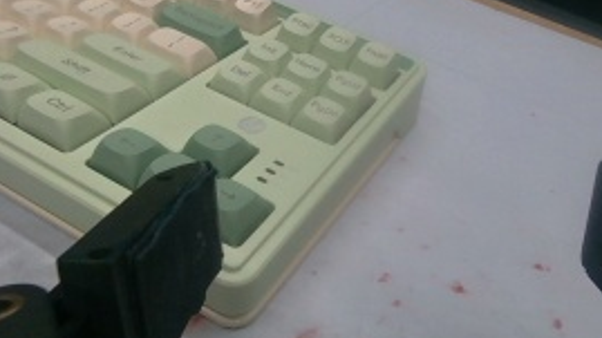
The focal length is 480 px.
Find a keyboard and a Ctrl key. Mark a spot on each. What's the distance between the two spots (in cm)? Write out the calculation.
Keyboard: pixel (97, 68), depth ~ 17.4 cm
Ctrl key: pixel (59, 119), depth ~ 15.0 cm
Gap across the image ~ 2.1 cm
Depth gap = 17.4 - 15.0 = 2.4 cm
Distance = sqrt(gap across the image**2 + depth gap**2) = sqrt(2.1**2 + 2.4**2) = 3.2 cm
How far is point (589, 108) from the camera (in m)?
0.31
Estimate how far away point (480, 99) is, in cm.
28.8
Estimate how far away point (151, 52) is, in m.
0.20
